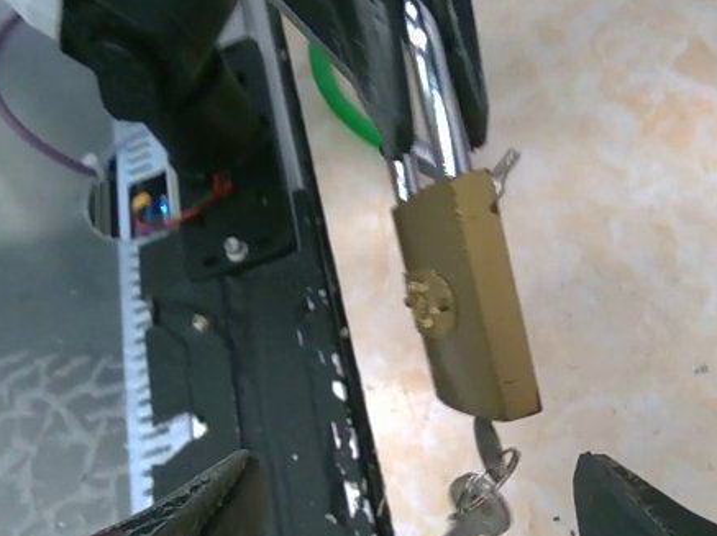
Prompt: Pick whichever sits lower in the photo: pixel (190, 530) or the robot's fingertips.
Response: pixel (190, 530)

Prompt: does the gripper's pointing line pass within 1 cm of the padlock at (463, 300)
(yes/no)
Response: no

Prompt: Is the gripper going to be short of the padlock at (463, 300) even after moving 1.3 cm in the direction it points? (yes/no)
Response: yes

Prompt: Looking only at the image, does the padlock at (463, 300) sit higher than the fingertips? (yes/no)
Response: yes

